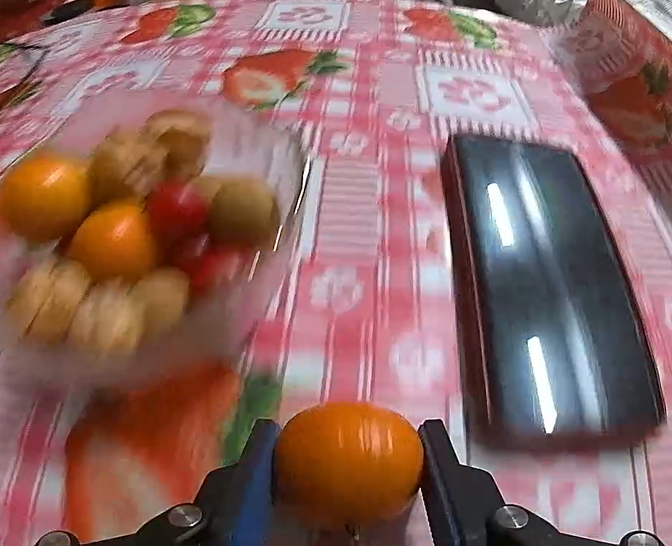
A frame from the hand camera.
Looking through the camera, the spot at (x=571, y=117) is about 254 mm away.
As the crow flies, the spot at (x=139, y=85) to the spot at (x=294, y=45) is 113 mm.
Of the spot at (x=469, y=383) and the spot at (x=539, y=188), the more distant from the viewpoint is the spot at (x=539, y=188).
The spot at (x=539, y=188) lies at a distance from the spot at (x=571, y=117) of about 111 mm.
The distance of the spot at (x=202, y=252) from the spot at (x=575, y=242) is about 146 mm.
